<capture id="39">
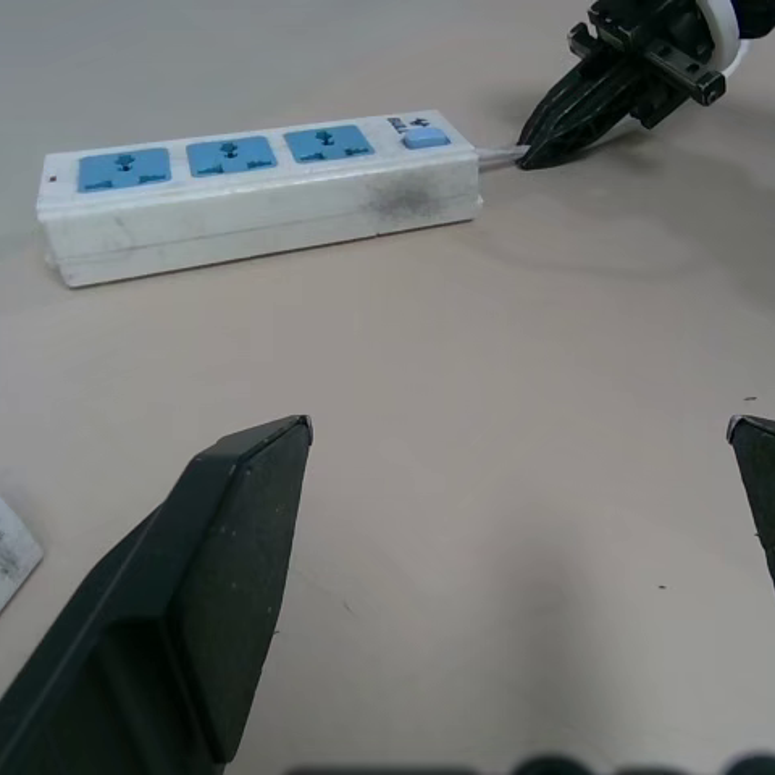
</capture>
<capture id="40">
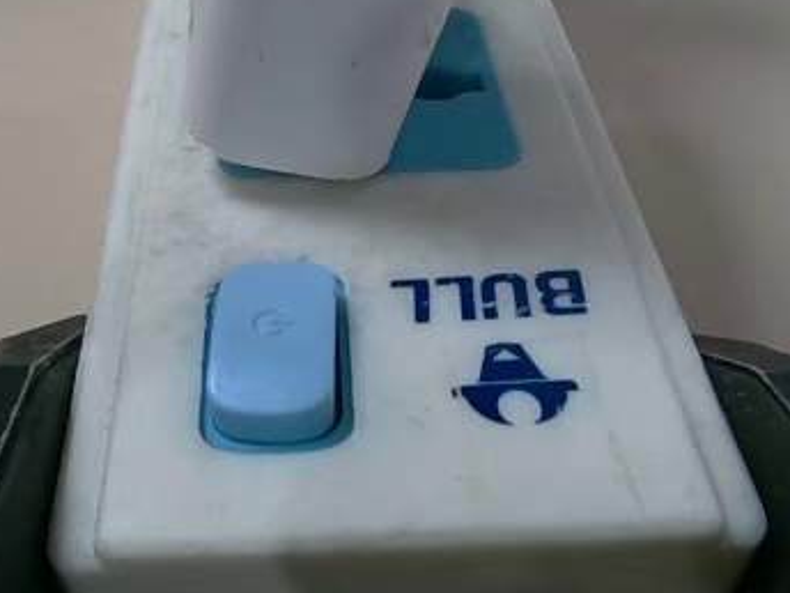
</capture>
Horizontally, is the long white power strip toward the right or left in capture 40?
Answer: right
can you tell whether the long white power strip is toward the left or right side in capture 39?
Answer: left
